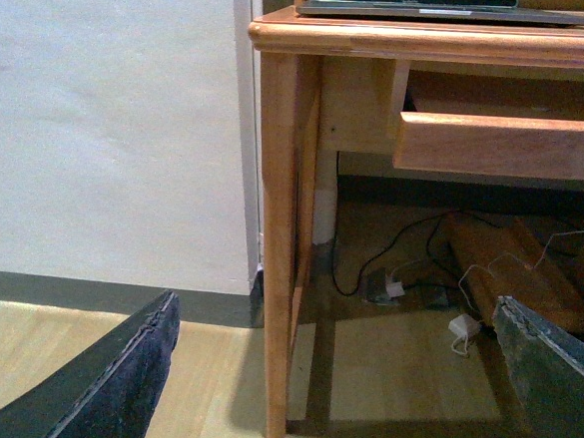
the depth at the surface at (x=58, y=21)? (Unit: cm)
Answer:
67.5
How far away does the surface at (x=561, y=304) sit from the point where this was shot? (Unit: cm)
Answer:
97.3
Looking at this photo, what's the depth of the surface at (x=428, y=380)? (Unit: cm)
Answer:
89.7
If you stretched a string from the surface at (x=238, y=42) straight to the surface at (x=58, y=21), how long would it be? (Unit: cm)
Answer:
30.5
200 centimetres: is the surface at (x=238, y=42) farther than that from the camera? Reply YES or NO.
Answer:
NO
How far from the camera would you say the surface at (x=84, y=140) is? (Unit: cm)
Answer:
78.0
